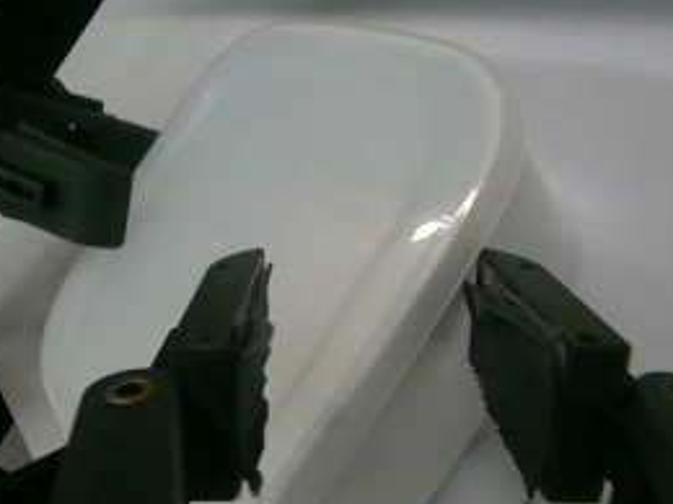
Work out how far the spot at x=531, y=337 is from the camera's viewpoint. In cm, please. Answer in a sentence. It's roughly 7.7 centimetres from the lens.
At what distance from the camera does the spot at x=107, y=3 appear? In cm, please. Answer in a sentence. It's 44.1 centimetres away.
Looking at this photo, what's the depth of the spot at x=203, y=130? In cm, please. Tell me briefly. Roughly 16.2 centimetres from the viewpoint.
